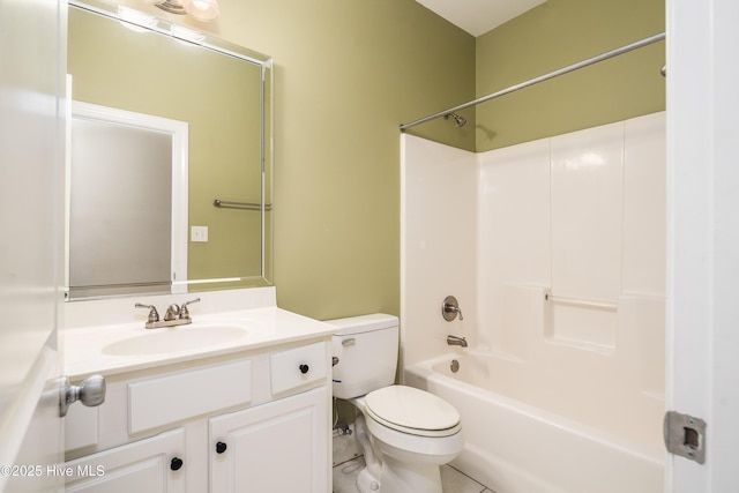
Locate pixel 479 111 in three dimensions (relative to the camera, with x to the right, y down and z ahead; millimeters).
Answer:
(831, -1018, 2654)

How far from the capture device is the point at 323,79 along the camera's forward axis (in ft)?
6.05

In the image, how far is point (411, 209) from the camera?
2.18 metres

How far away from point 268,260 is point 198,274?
0.31 metres

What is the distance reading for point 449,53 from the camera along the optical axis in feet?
8.14

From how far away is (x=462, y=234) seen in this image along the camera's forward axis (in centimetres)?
249

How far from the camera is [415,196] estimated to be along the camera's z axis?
2201mm

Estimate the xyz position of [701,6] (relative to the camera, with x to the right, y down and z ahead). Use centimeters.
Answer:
(45, -33, 48)

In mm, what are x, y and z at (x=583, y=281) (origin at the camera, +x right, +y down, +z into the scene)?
(1272, 206, 2092)

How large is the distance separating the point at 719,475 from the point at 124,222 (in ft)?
5.48

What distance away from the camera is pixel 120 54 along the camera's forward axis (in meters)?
1.30

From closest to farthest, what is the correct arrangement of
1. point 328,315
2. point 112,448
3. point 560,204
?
point 112,448
point 328,315
point 560,204

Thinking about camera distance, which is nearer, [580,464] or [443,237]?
[580,464]

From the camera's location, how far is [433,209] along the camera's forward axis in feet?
7.56

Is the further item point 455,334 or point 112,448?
point 455,334

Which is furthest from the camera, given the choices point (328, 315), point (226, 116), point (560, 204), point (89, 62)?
point (560, 204)

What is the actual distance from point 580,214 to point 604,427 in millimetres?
1191

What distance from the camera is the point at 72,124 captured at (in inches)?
48.1

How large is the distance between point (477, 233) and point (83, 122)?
2297 millimetres

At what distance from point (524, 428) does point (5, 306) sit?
1.73 m

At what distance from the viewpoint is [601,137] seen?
2.05m

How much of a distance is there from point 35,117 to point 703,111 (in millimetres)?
846

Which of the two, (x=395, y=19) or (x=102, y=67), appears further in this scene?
(x=395, y=19)
